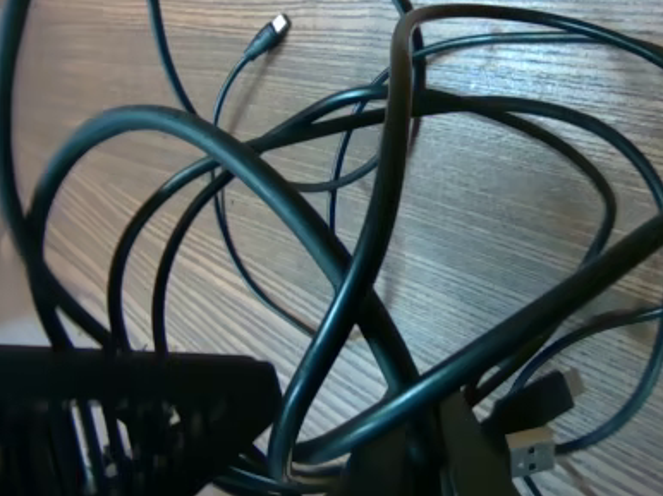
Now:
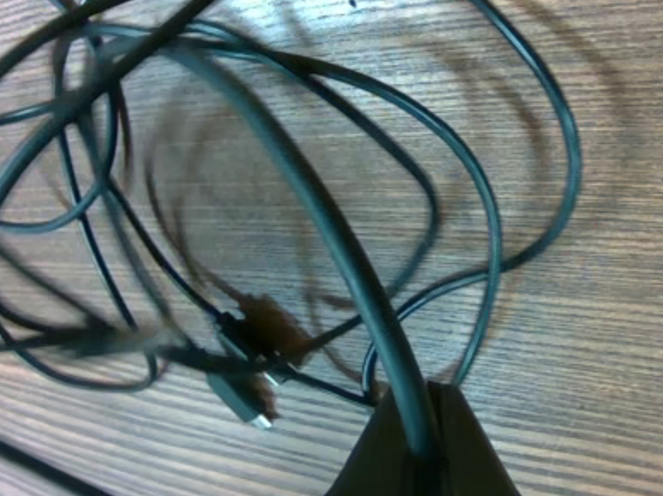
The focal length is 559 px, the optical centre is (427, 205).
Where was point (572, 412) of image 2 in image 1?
out of view
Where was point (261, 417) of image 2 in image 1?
hidden
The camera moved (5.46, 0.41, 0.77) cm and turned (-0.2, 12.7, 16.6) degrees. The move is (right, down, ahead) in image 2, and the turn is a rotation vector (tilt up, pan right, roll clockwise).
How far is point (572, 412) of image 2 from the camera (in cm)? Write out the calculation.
Match in image 1: out of view, so can't triangulate
Depth: about 16.7 cm
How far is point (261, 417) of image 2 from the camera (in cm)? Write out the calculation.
Match in image 1: hidden, so can't triangulate
Depth: about 21.7 cm
